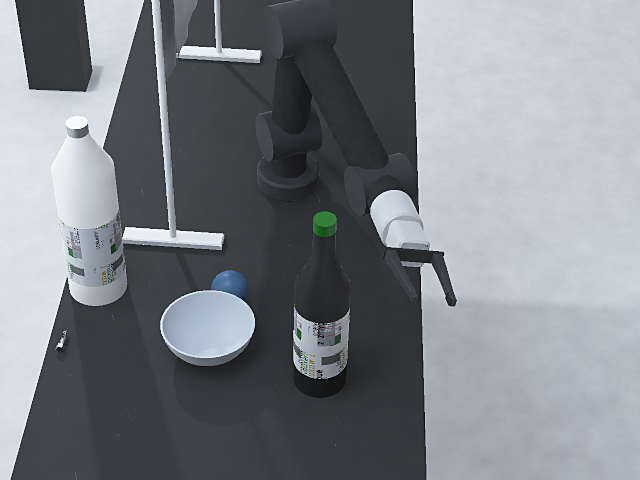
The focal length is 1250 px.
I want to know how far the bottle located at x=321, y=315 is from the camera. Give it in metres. approximately 1.65 meters
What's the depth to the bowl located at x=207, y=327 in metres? approximately 1.85 meters
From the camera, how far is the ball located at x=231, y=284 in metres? approximately 1.85 meters
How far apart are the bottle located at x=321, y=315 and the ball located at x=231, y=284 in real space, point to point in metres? approximately 0.24 meters
